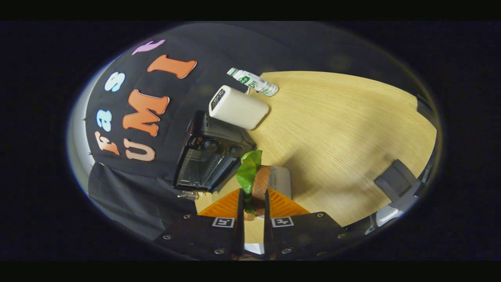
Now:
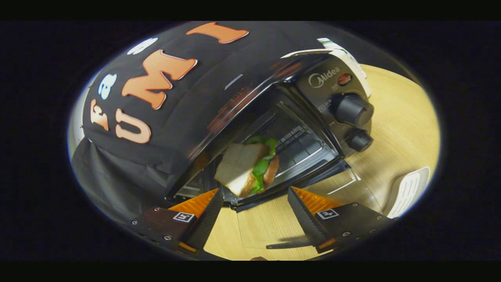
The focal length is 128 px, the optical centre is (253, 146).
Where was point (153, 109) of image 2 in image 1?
[152, 136]
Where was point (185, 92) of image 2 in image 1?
[170, 121]
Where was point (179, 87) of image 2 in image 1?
[165, 119]
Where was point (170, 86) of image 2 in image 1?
[158, 119]
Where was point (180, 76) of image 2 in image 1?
[162, 111]
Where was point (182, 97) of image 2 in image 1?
[169, 125]
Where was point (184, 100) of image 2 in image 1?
[171, 128]
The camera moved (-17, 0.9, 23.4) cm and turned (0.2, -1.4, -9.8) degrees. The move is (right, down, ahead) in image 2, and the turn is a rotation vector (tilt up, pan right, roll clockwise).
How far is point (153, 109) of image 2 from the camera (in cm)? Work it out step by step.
Same point in image 1: (152, 136)
Lens distortion: too large to triangulate
Estimated depth ≈ 41.9 cm
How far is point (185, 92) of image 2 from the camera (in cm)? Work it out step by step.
Same point in image 1: (170, 121)
Lens distortion: too large to triangulate
Estimated depth ≈ 41.4 cm
